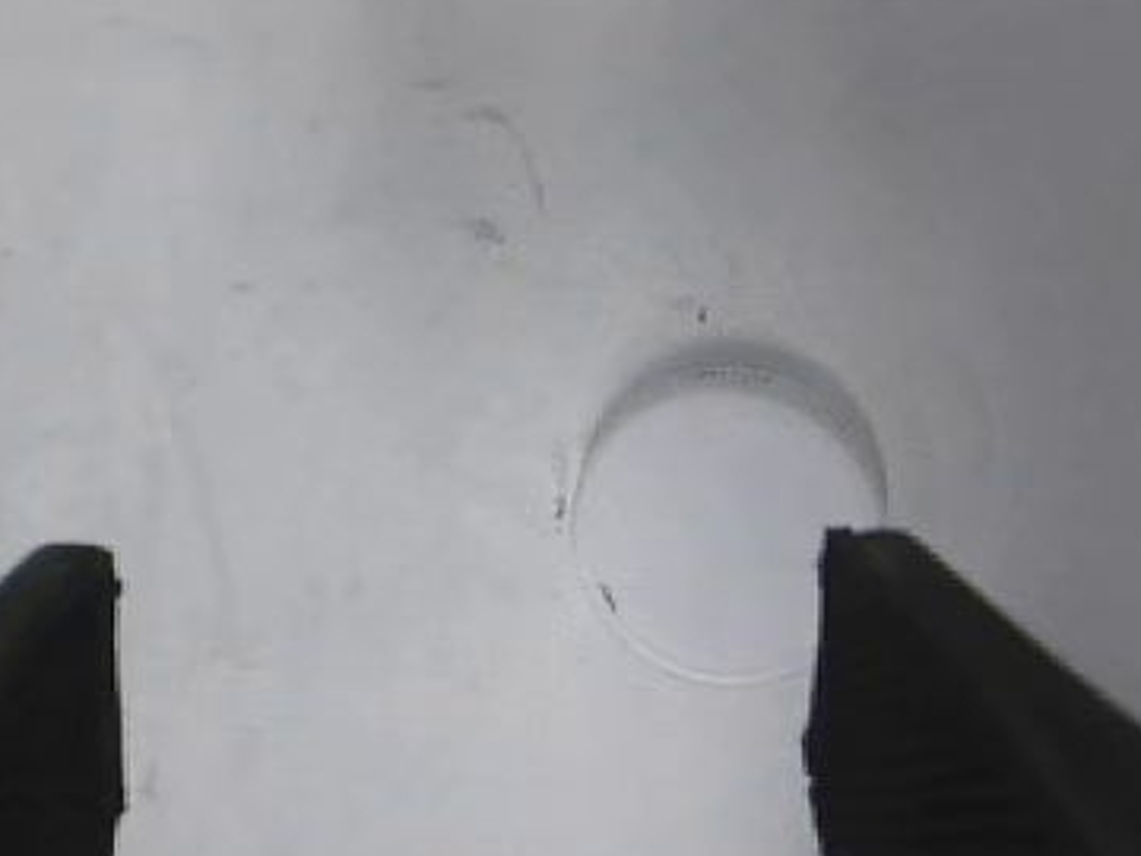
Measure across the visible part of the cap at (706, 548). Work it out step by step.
True size ~ 4.5 cm
Opposite edges: (661, 662), (785, 353)
Apparent size = sqrt((785 - 661)**2 + (662 - 353)**2) = 333 px
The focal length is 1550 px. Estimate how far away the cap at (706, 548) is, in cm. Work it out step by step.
Distance from the camera = focal length * true size / apparent size = 1550 * 4.5 / 333 = 20.9 cm
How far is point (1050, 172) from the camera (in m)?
0.19
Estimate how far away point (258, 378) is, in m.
0.21
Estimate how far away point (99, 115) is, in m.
0.21
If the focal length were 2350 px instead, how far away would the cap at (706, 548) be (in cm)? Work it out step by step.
Distance from the camera = focal length * true size / apparent size = 2350 * 4.5 / 333 = 31.8 cm
